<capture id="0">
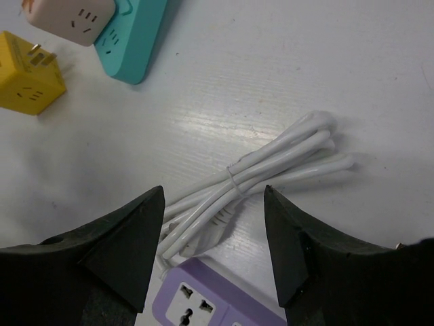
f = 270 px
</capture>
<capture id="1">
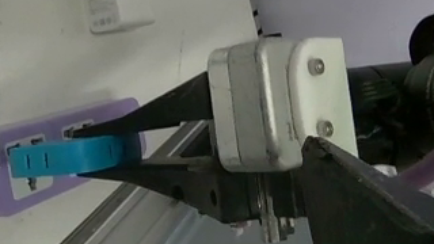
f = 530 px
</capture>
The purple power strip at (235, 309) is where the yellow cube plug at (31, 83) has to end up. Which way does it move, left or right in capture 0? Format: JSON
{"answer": "right"}

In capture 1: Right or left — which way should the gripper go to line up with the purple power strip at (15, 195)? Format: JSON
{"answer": "left"}

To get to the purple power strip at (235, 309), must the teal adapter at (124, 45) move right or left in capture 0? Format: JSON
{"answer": "right"}

